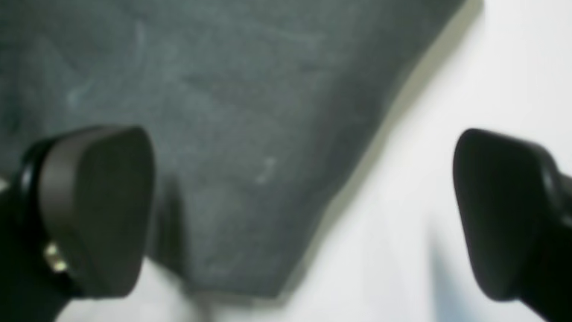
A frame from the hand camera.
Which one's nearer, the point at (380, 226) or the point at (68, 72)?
the point at (68, 72)
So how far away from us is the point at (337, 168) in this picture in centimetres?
approx. 15.2 cm
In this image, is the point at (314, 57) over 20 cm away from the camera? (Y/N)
N
